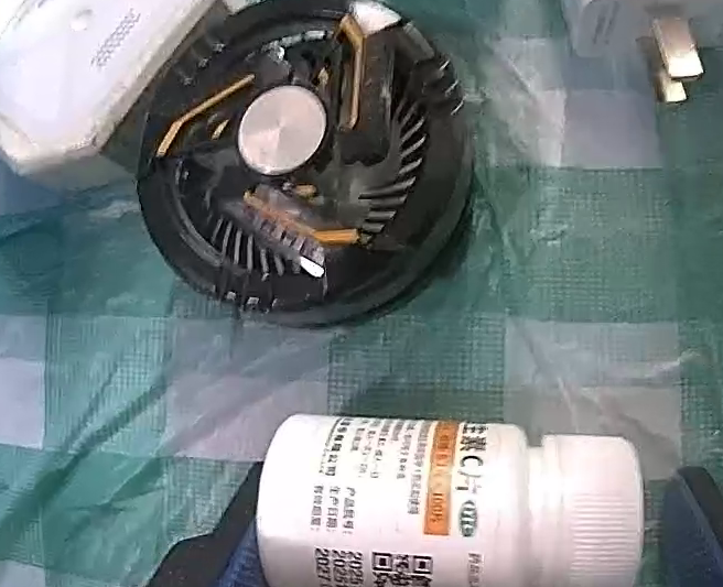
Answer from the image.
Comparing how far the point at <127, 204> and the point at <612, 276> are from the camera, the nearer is the point at <612, 276>.
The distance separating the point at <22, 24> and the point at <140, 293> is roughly 2.7 inches.
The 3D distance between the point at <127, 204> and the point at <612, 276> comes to 4.0 inches.
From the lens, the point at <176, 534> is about 5.1 inches away.
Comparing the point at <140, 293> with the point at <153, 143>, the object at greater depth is the point at <140, 293>.
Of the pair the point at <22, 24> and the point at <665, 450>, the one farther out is the point at <22, 24>.
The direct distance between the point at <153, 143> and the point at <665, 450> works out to 4.3 inches.
